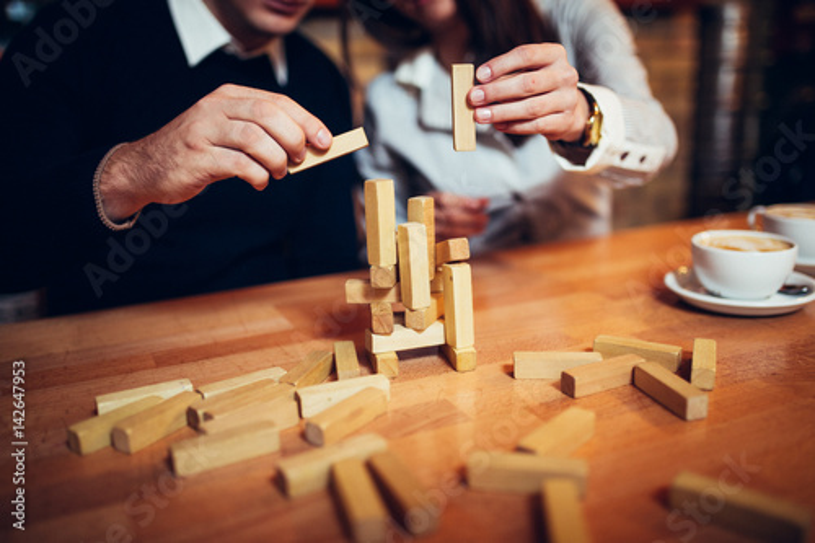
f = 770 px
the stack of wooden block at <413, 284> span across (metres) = 0.100
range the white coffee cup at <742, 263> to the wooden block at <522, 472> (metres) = 0.326
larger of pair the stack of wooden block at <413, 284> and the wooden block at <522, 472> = stack of wooden block
